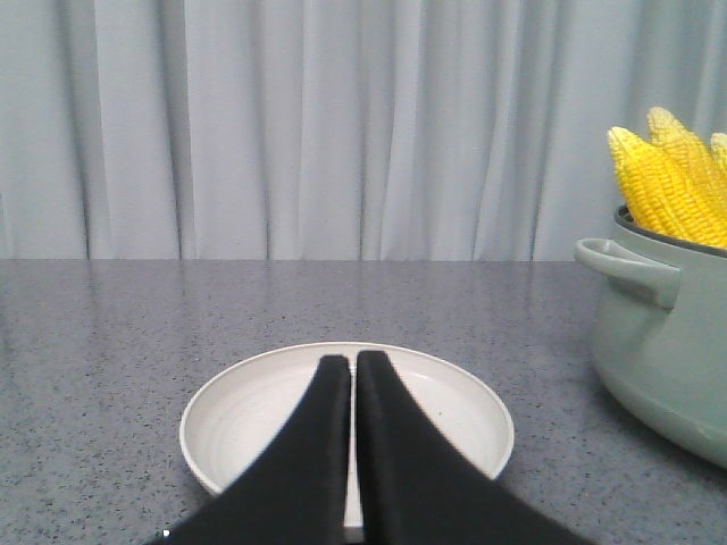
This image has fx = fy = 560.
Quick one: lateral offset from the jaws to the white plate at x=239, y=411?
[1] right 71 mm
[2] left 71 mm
[2] left 71 mm

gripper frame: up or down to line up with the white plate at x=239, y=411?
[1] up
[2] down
[2] down

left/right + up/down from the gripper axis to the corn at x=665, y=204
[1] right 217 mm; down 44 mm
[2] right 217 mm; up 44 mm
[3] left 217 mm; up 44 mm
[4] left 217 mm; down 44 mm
[1] right 217 mm; down 44 mm

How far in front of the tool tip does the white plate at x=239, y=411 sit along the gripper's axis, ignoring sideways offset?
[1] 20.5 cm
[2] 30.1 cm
[1] 20.5 cm

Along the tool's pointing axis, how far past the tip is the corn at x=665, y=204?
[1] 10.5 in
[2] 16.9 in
[1] 10.5 in

